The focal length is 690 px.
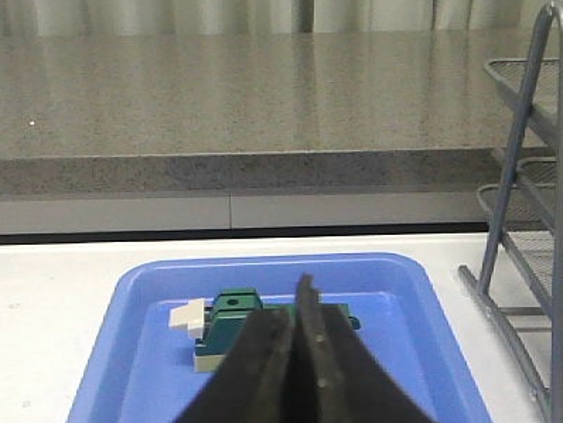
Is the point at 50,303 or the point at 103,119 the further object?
the point at 103,119

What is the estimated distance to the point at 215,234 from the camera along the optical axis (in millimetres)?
735

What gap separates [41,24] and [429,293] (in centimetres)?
95.4

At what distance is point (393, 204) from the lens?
719 millimetres

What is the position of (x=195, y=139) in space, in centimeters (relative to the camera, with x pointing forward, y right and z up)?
(73.3, -9.0, 7.6)

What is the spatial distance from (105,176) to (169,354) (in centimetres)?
23.0

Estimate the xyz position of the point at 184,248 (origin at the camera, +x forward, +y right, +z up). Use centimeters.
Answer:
(71.0, -9.9, -3.7)

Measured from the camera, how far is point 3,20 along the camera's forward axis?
1269 mm

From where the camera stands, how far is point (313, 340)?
10.1 cm

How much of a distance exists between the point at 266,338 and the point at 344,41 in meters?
1.146

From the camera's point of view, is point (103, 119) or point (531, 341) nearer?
point (531, 341)

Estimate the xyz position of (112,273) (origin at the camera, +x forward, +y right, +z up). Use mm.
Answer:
(669, -162, -59)

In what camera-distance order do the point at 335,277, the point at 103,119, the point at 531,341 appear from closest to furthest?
the point at 531,341, the point at 335,277, the point at 103,119

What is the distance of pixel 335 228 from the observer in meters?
0.733

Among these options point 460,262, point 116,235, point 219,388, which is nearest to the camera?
point 219,388

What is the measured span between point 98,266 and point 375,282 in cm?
27.0

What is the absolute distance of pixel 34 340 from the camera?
57.6cm

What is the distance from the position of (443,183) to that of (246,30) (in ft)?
2.358

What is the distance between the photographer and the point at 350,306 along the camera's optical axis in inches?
23.57

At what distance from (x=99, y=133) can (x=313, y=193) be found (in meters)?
0.244

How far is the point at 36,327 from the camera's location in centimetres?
59.3

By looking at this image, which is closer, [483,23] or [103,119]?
[103,119]

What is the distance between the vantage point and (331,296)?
0.616 meters
